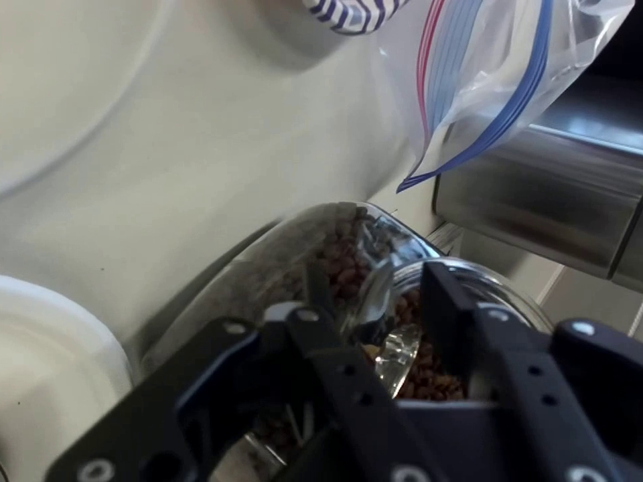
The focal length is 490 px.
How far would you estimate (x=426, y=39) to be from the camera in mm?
291

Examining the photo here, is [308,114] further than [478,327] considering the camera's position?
Yes

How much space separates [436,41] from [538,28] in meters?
0.06

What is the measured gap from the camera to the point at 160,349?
22.6cm

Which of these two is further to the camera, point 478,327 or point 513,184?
point 513,184

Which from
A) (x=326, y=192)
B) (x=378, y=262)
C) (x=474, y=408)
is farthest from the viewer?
(x=326, y=192)

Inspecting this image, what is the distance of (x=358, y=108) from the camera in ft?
1.10

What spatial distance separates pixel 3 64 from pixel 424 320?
0.550ft

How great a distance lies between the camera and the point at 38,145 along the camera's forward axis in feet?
0.58

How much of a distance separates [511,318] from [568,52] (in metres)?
0.25

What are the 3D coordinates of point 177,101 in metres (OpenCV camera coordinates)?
(-0.065, -0.063, 0.218)

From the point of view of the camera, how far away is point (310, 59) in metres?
0.28

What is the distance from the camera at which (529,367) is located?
101 millimetres

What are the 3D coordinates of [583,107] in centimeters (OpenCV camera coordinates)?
(24.7, -12.7, 48.7)

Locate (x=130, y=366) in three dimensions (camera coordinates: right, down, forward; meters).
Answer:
(-0.102, 0.067, 0.256)

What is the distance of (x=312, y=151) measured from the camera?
1.030ft

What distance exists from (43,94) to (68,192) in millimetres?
40

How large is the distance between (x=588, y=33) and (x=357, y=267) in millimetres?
229

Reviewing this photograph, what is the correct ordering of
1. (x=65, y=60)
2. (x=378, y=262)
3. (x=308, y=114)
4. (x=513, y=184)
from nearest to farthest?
(x=65, y=60) < (x=378, y=262) < (x=308, y=114) < (x=513, y=184)

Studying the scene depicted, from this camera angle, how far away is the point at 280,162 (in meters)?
0.29

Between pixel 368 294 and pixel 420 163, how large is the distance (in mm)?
184

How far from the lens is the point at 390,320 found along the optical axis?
0.20 m

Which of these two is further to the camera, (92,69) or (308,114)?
(308,114)
